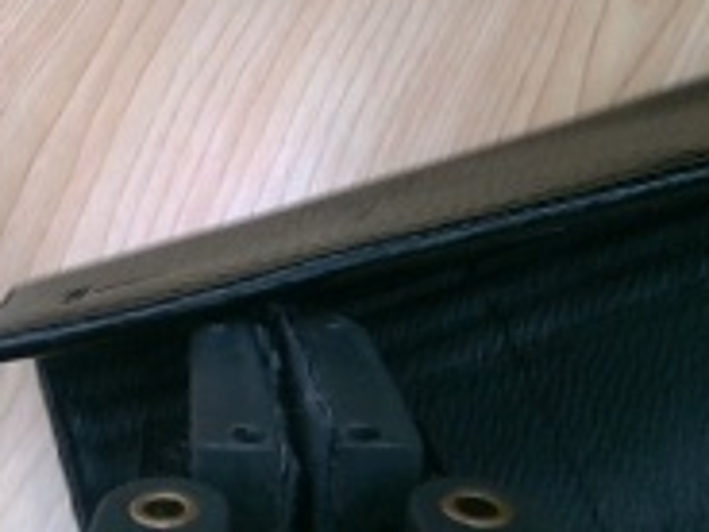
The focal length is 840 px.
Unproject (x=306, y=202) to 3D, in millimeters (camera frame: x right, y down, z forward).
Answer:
(-12, -14, 190)

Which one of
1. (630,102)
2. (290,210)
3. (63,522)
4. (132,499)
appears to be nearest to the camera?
(132,499)

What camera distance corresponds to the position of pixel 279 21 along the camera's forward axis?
0.744ft

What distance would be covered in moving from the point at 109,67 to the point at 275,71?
43mm

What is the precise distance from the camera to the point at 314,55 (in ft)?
0.73

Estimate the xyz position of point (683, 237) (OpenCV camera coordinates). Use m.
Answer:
(0.070, -0.006, 0.202)

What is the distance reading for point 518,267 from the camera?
0.635 ft

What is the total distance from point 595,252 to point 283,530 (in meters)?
0.14

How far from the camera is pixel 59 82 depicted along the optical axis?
21.0 cm

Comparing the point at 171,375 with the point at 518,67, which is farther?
the point at 518,67

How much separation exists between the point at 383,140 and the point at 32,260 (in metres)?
0.09

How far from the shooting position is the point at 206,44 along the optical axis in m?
0.22

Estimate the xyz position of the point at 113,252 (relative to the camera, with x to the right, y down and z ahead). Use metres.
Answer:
(-0.056, -0.003, 0.190)

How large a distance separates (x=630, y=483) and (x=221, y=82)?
5.20 inches

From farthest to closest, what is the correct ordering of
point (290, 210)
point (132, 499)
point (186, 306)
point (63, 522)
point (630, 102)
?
point (630, 102) > point (290, 210) > point (63, 522) > point (186, 306) > point (132, 499)

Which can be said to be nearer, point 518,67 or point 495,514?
point 495,514

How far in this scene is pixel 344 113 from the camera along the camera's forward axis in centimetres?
21.6

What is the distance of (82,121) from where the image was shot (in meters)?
0.20

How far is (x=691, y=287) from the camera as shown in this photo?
0.649ft

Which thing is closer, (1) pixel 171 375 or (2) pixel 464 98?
(1) pixel 171 375

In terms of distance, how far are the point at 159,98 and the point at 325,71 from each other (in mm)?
43

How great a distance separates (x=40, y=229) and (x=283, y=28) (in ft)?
0.28

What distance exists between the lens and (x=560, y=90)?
0.743 feet
